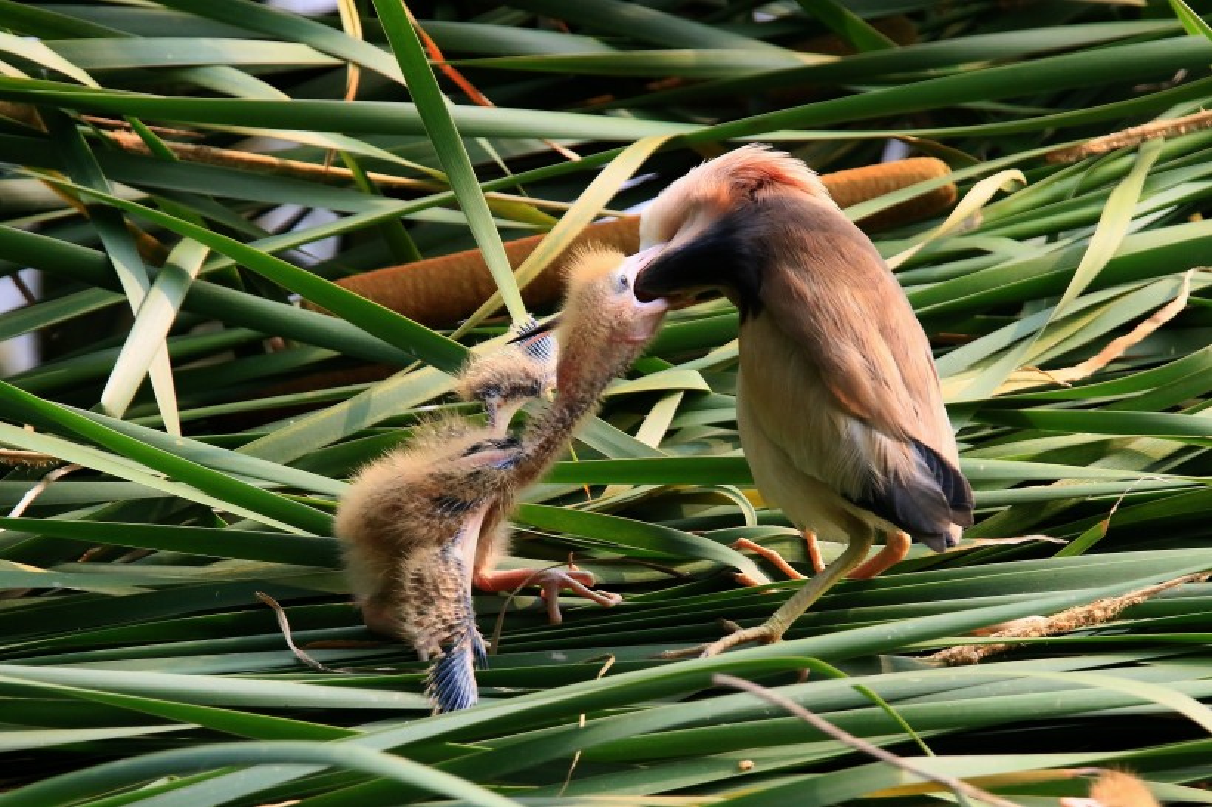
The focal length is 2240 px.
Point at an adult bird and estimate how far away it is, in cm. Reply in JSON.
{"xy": [813, 362], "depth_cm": 70.2}
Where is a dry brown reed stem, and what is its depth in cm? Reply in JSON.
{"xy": [475, 281], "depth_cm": 83.6}
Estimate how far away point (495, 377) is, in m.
0.74
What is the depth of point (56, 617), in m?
0.68
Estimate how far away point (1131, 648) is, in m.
0.66
